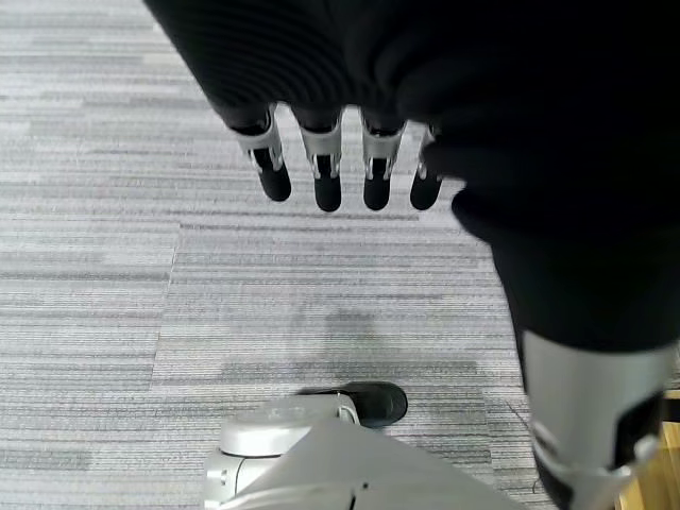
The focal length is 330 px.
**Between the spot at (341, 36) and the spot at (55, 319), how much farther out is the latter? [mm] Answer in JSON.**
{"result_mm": 483}

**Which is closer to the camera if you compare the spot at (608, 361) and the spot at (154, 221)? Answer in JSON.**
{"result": "spot at (608, 361)"}

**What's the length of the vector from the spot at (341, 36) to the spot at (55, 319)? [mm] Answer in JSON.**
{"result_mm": 688}

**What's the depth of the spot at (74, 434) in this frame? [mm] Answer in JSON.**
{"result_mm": 492}

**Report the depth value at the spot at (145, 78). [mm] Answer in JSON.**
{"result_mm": 746}

